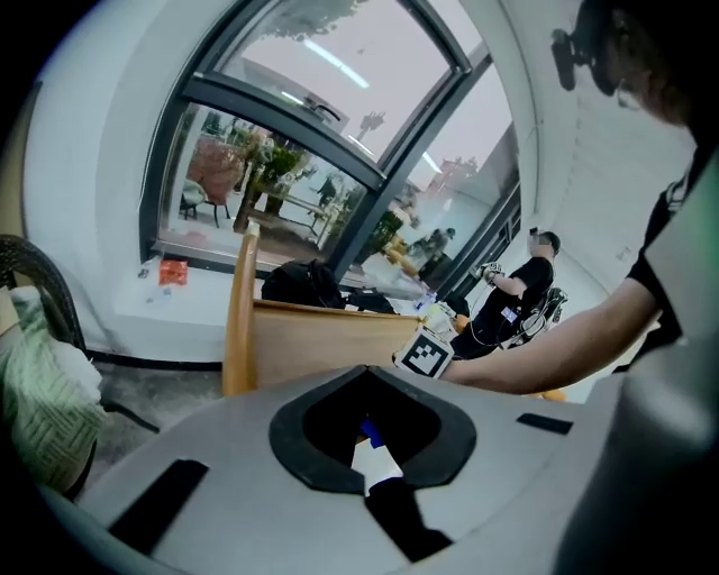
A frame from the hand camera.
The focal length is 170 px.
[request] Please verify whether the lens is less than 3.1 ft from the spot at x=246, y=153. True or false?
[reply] True
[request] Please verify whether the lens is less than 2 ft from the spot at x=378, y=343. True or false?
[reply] True
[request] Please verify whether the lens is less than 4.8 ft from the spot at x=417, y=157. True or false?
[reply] True
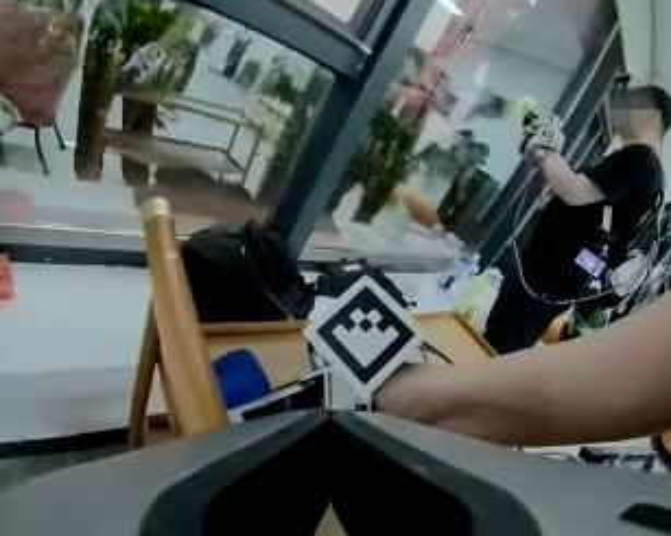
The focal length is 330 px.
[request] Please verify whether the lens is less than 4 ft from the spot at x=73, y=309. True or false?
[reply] True
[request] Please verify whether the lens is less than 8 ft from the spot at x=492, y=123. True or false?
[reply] True
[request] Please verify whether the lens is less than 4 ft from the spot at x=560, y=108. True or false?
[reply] False
